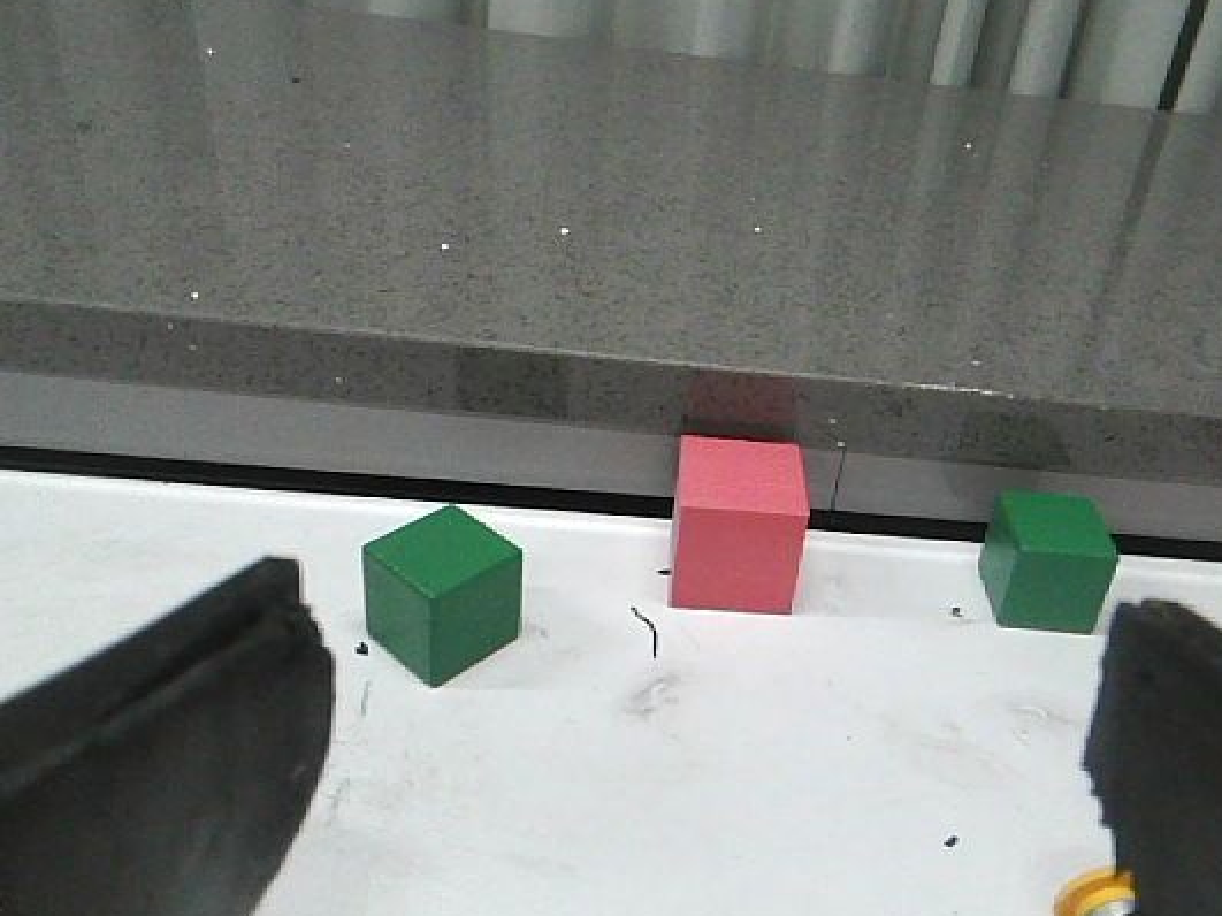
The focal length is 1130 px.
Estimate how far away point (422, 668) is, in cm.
47.6
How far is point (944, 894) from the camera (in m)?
0.424
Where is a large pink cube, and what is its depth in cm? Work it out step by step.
Position in the image: (739, 486)
Opposite edges: (734, 608), (747, 440)
Apparent size = √((747 − 734)² + (608 − 440)²) = 169 px
Actual size ≈ 8.1 cm
Distance from the camera = focal length × actual size ÷ apparent size = 1130 × 8.1 ÷ 169 = 54.2 cm
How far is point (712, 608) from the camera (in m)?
0.542
